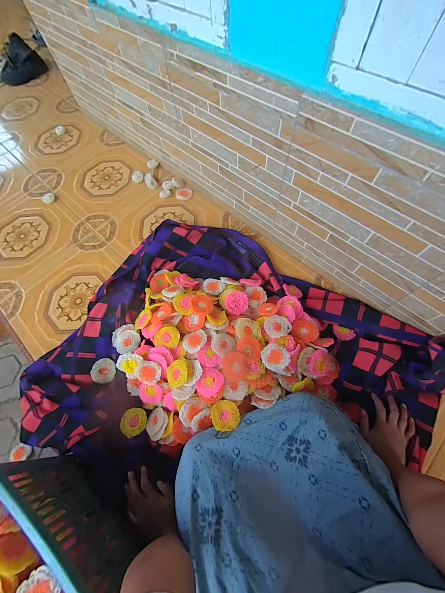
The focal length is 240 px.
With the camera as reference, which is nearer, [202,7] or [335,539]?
[335,539]

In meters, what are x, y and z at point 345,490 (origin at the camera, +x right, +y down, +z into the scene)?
(0.205, 0.324, 0.396)

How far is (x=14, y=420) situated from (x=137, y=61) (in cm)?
110.0

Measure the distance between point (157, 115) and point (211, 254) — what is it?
470 millimetres

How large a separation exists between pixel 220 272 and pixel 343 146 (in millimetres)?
432

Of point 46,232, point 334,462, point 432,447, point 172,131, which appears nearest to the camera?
point 334,462

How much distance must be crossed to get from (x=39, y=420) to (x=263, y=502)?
23.14 inches

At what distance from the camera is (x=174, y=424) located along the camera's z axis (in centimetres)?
56.0

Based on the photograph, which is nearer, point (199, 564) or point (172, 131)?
point (199, 564)

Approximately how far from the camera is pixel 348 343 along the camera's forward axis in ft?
2.109

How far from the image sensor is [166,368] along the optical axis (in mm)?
595

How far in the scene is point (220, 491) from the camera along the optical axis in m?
0.426

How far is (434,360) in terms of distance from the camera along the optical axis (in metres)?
0.515

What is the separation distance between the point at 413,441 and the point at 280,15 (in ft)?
2.822

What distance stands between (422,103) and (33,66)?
71.25 inches

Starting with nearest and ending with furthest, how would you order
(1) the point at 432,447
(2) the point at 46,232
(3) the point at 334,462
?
(3) the point at 334,462 < (1) the point at 432,447 < (2) the point at 46,232

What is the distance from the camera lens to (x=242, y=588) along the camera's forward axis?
34.7 cm

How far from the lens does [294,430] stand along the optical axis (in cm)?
47.5

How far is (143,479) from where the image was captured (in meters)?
0.546

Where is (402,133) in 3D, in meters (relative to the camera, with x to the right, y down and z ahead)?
(0.279, -0.254, 0.370)

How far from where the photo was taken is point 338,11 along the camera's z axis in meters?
0.336

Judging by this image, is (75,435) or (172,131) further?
(172,131)

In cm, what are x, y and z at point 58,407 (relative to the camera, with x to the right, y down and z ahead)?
(-43.5, 29.5, 62.9)
